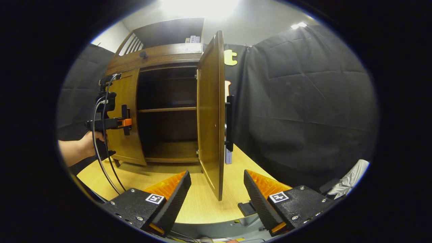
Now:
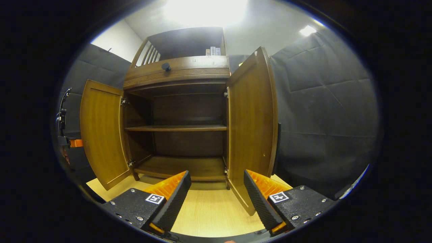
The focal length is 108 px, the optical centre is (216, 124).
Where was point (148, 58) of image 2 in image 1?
[131, 48]
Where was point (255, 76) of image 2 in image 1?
[212, 55]
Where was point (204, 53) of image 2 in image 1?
[183, 41]
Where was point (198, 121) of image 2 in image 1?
[174, 105]
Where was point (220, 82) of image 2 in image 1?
[191, 66]
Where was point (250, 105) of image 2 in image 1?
[208, 82]
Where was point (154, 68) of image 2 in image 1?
[133, 57]
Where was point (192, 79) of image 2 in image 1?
[165, 64]
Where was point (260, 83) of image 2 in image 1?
[214, 60]
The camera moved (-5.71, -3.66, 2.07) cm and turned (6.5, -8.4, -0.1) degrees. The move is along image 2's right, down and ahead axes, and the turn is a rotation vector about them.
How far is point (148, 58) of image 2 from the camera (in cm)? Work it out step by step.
Match in image 1: (131, 48)
Lens distortion: too large to triangulate
Depth by eye ≈ 47.8 cm
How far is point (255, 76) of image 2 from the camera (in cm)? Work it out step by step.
Match in image 1: (212, 55)
Lens distortion: too large to triangulate
Depth by eye ≈ 18.7 cm
